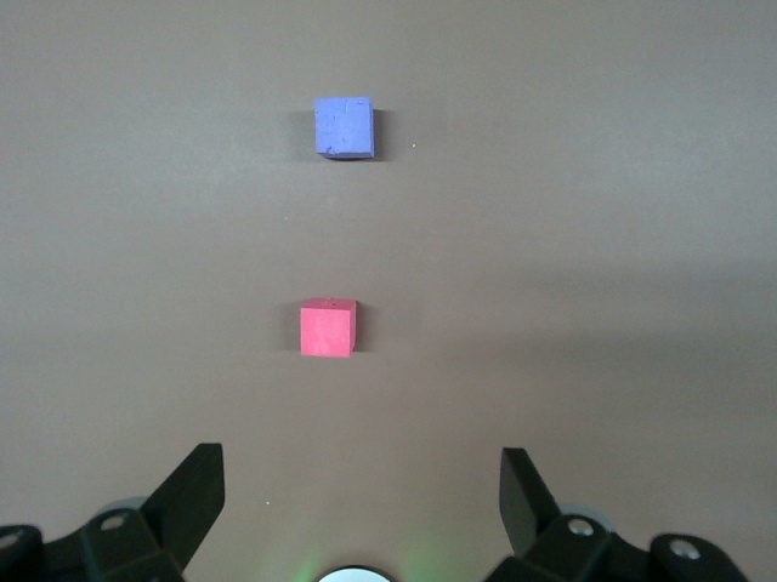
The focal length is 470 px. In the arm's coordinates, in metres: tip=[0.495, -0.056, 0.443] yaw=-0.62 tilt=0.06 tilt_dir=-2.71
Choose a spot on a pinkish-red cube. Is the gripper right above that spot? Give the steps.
Pinkish-red cube: at (327, 330)
Where the gripper would land: (395, 294)
Gap right in the picture ≈ -0.080 m
Gap up in the picture ≈ -0.035 m
Picture right, in the arm's axes = (cos(yaw), sin(yaw)) = (cos(-0.62), sin(-0.62)) = (0.814, -0.581)
Picture up, in the arm's axes = (-sin(yaw), cos(yaw)) = (0.581, 0.814)
Move = gap right × picture right + gap up × picture up = -0.080 × (0.814, -0.581) + (-0.035) × (0.581, 0.814) = (-0.085, 0.018) m
New position = tip + move = (0.495, -0.056) + (-0.085, 0.018) = (0.410, -0.038) m
Distance to move = √((-0.085)² + 0.018²) = 0.087 m
Lined up (within 0.02 m)? 0.087 ≥ 0.02, so no
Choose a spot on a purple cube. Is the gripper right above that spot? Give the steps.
Purple cube: at (345, 126)
Where the gripper would land: (395, 294)
Gap right in the picture ≈ -0.050 m
Gap up in the picture ≈ 0.196 m
Picture right, in the arm's axes = (cos(yaw), sin(yaw)) = (cos(-0.62), sin(-0.62)) = (0.814, -0.581)
Picture up, in the arm's axes = (-sin(yaw), cos(yaw)) = (0.581, 0.814)
Move = gap right × picture right + gap up × picture up = -0.050 × (0.814, -0.581) + 0.196 × (0.581, 0.814) = (0.073, 0.189) m
New position = tip + move = (0.495, -0.056) + (0.073, 0.189) = (0.568, 0.133) m
Distance to move = √(0.073² + 0.189²) = 0.203 m
Lined up (within 0.02 m)? 0.203 ≥ 0.02, so no
